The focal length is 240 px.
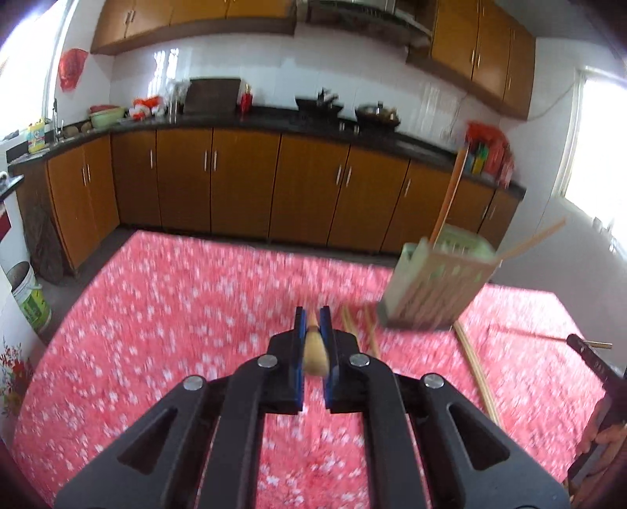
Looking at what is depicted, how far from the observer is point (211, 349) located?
0.803 feet

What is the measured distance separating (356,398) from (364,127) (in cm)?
164.0

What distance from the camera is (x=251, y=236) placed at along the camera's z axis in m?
1.530

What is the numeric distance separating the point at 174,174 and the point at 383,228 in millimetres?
1383

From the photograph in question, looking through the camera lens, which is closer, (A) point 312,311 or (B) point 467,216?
(A) point 312,311

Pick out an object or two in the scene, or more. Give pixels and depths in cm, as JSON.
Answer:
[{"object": "tablecloth", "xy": [195, 313], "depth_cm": 28.0}]

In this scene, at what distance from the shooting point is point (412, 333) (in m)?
0.324

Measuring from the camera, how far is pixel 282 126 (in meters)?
1.163

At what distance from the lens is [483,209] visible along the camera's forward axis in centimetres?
148.4

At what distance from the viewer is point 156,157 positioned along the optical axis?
1.151m

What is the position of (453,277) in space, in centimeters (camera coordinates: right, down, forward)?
(17.7, 2.8, 26.6)

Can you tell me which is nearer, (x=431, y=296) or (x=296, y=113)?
(x=431, y=296)

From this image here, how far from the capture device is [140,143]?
1.081m

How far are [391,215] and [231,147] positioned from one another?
1070 mm

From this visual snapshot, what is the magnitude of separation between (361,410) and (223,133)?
1.386m

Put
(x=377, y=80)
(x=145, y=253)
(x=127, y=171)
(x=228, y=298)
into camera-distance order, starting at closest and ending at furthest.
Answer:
(x=228, y=298) → (x=145, y=253) → (x=127, y=171) → (x=377, y=80)

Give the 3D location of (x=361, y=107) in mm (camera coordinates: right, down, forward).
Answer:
(319, -970, 1342)

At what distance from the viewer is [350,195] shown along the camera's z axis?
140.9 centimetres
